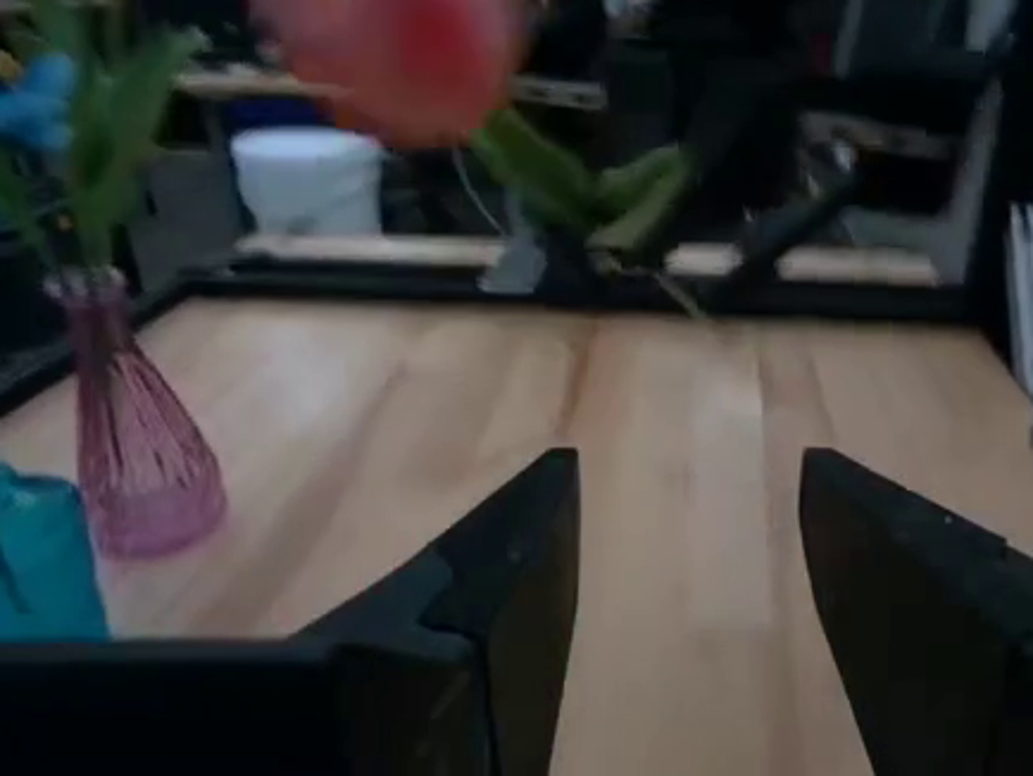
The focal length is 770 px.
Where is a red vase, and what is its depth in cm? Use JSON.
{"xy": [148, 465], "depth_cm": 40.7}
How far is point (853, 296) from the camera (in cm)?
70.1
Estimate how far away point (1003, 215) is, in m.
0.625
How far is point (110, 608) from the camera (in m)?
0.381
